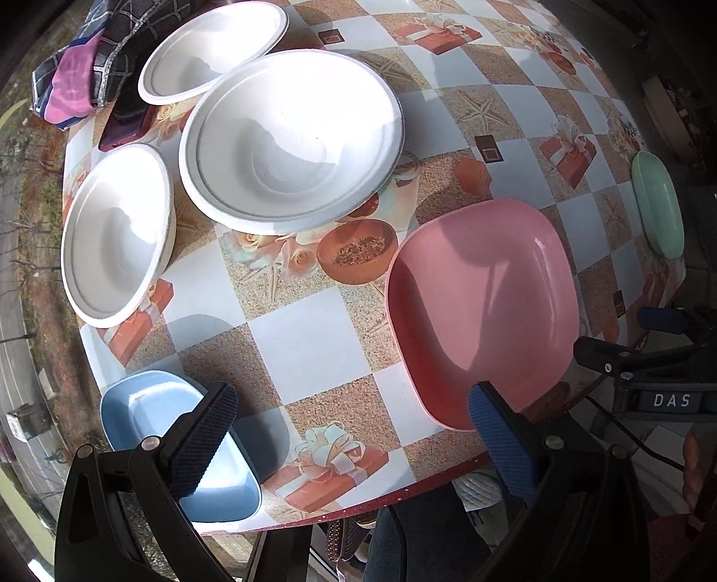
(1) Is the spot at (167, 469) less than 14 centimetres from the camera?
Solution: yes
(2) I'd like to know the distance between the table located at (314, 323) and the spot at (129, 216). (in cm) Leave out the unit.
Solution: 18.1
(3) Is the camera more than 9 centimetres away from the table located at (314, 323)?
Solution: yes
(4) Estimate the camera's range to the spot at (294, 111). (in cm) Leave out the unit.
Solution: 16.1
